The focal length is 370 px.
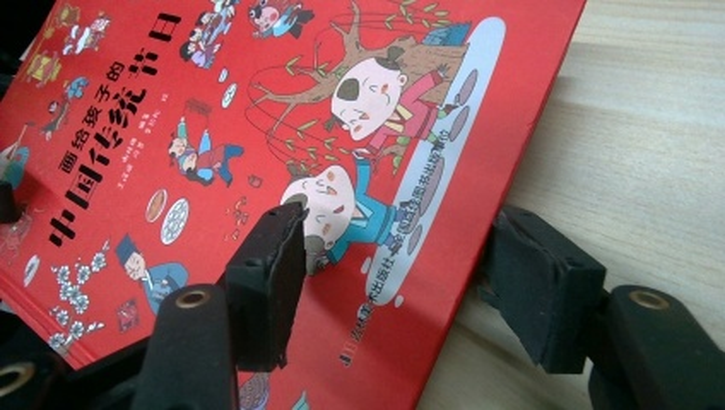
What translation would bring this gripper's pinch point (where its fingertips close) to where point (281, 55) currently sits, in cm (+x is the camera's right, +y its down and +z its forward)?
(-3.5, -5.6, 0.6)

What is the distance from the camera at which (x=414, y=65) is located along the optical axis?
9.8 cm

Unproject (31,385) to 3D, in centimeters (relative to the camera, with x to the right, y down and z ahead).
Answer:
(-4.3, 2.3, 4.8)

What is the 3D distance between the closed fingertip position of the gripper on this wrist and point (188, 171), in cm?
7.3

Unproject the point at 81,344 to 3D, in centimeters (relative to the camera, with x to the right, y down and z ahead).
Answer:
(-9.9, 4.9, 13.0)

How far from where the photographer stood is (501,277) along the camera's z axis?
0.265 ft

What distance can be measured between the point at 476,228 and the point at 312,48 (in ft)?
0.239

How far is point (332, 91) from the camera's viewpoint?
0.106m

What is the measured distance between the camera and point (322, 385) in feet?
0.295

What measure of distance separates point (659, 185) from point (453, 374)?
7.6 centimetres

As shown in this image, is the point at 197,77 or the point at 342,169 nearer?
the point at 342,169

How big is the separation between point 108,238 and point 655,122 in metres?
0.186

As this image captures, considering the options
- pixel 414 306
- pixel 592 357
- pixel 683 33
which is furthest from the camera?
pixel 683 33

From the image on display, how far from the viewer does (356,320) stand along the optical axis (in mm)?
90

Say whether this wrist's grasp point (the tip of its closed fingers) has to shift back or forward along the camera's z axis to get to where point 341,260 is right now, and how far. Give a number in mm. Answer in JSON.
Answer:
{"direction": "back", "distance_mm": 18}

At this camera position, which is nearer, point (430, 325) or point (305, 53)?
point (430, 325)

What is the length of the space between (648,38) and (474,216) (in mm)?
89

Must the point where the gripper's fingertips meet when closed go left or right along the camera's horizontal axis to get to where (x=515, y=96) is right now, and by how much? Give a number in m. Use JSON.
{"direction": "right", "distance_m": 0.027}

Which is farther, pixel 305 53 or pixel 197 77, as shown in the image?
pixel 197 77

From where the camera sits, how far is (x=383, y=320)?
0.286 feet

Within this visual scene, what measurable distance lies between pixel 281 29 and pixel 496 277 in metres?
0.101

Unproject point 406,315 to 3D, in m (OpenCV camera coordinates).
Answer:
(0.010, 0.025, 0.086)

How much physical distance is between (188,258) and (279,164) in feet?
0.142

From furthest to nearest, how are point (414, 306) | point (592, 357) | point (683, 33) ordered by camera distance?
point (683, 33) → point (414, 306) → point (592, 357)

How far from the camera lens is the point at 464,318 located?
103 mm

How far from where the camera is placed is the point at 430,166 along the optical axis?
0.091 m

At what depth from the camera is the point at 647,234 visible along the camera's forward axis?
0.314 ft
